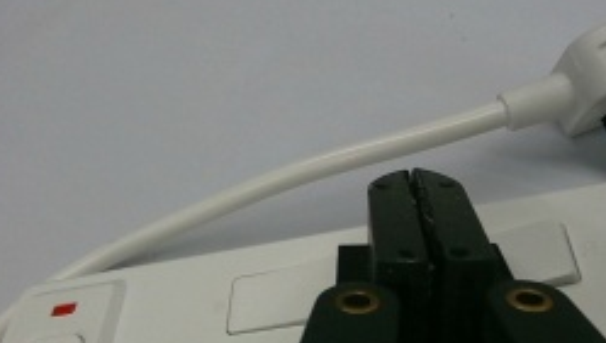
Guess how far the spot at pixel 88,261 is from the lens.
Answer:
16.7 cm
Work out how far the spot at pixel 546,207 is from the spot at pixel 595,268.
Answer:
1.7 cm
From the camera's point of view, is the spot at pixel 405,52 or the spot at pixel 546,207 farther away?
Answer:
the spot at pixel 405,52
